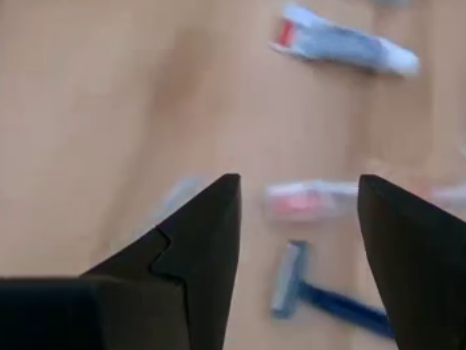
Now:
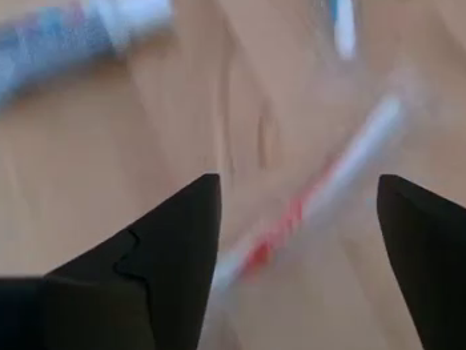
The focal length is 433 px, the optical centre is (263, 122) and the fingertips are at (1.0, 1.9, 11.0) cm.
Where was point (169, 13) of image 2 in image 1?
[414, 72]
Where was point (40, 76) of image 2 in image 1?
[342, 58]
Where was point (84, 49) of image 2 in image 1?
[367, 60]
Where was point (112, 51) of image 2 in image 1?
[375, 69]
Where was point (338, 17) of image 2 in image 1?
out of view
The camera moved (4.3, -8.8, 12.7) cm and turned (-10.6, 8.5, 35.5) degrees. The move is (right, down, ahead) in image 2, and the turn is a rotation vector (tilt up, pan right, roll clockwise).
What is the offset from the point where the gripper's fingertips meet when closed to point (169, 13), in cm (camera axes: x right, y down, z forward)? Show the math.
Same point in image 1: (414, 72)
Lens distortion: small
Without the rotation = (414, 72) rotated by (10.6, -8.5, -35.5) degrees = (273, -66)
Parallax in x = 273 - 169 = 104 px
Pixels from centre = 273 - 263 = 10 px
Depth = (focal length × move right - pixels from centre × move ahead) / parallax = (433 × 4.3 - 10 × 12.7) / 104 = (1861.9 - 127) / 104 = 1734.9 / 104 = 16.7 cm
Right of the camera = (x - centre x) × depth / focal length = (169 - 263) × 16.7 / 433 = -3.6 cm
Down from the camera = (y - centre y) × depth / focal length = (13 - 122) × 16.7 / 433 = -4.2 cm
Offset = (right, down, depth) - fingertips = (-3.6, -4.2, 16.7) - (1.0, 1.9, 11.0) = (-4.6, -6.1, 5.7) cm
Between the fingers? no
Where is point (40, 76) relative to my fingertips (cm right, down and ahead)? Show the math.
Same point in image 1: (342, 58)
Lens distortion: small
Without the rotation = (342, 58) rotated by (10.6, -8.5, -35.5) degrees = (204, -38)
Parallax in x = 204 - 40 = 164 px
Pixels from centre = 204 - 263 = -59 px
Depth = (focal length × move right - pixels from centre × move ahead) / parallax = (433 × 4.3 - (-59) × 12.7) / 164 = (1861.9 - (-749.3)) / 164 = 2611.2 / 164 = 15.9 cm
Right of the camera = (x - centre x) × depth / focal length = (40 - 263) × 15.9 / 433 = -8.2 cm
Down from the camera = (y - centre y) × depth / focal length = (76 - 122) × 15.9 / 433 = -1.7 cm
Offset = (right, down, depth) - fingertips = (-8.2, -1.7, 15.9) - (1.0, 1.9, 11.0) = (-9.2, -3.6, 4.9) cm
Between the fingers? no
